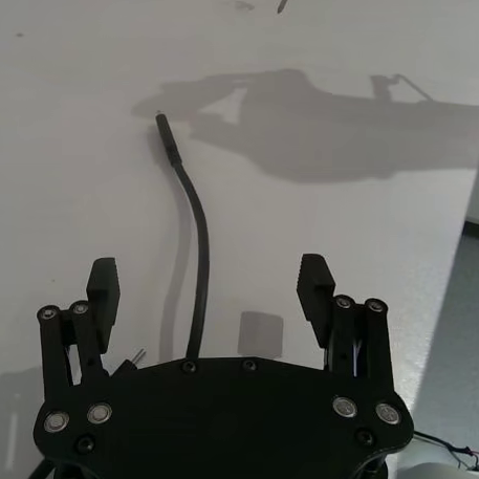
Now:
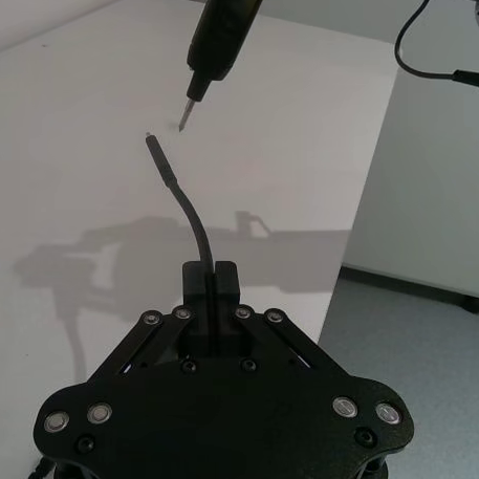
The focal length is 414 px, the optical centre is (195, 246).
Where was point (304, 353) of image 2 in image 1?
on the gripper
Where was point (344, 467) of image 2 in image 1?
on the gripper
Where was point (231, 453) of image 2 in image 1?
on the gripper
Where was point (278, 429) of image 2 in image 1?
on the gripper
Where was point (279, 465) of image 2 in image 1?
on the gripper
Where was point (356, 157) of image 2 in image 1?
[478, 41]
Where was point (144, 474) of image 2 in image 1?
on the gripper
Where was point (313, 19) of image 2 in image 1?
out of view
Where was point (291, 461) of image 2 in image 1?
on the gripper
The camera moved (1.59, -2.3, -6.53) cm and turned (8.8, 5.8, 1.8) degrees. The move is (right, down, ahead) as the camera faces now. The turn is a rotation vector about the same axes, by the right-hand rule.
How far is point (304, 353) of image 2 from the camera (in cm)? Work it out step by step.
Match in image 1: it moves with the camera, so can't triangulate
Depth by eye ≈ 13.6 cm
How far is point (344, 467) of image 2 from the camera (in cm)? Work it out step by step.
Match in image 1: it moves with the camera, so can't triangulate
Depth by eye ≈ 8.9 cm
